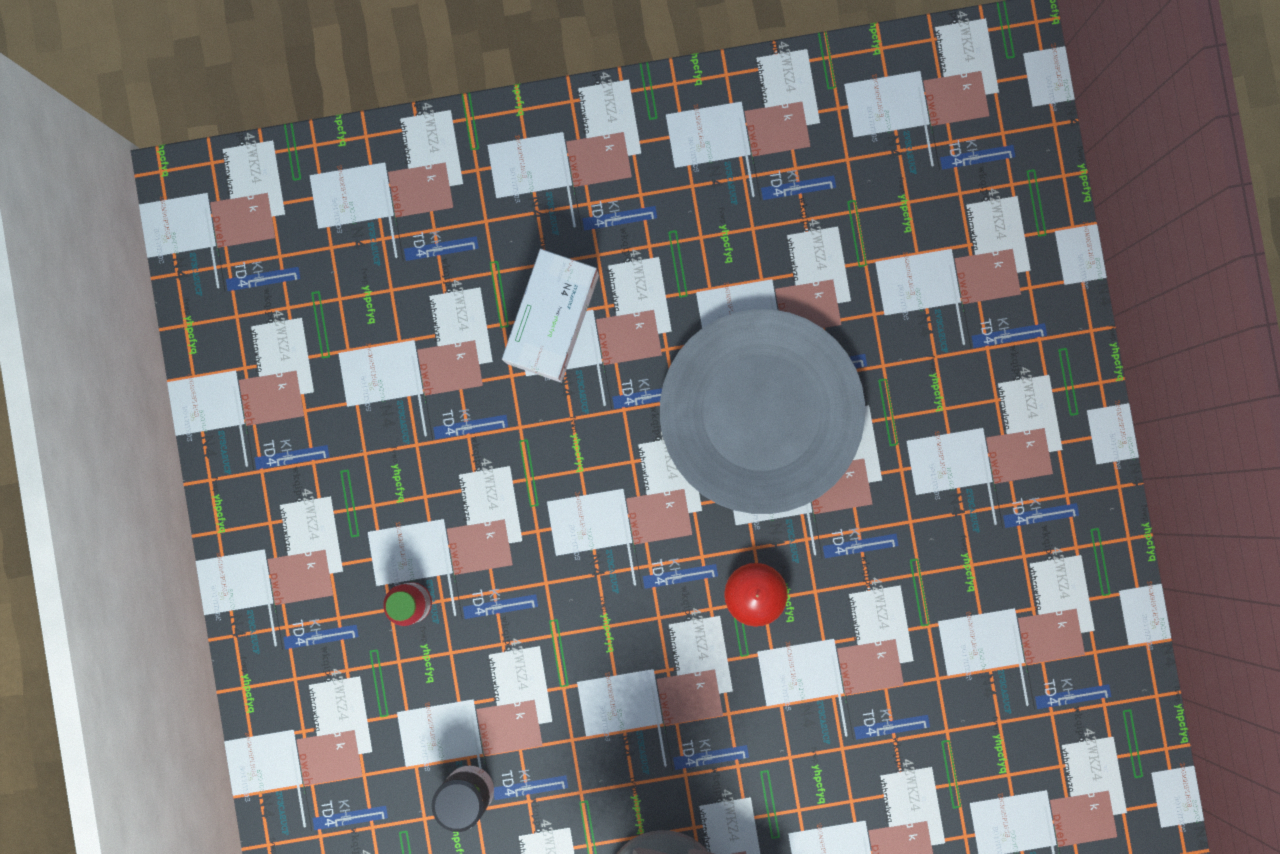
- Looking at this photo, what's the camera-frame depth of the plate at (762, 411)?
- 2.34 m.
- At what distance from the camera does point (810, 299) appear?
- 2.35 m.
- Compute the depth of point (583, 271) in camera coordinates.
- 2.28 m.
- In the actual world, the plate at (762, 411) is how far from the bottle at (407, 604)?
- 0.44 m.
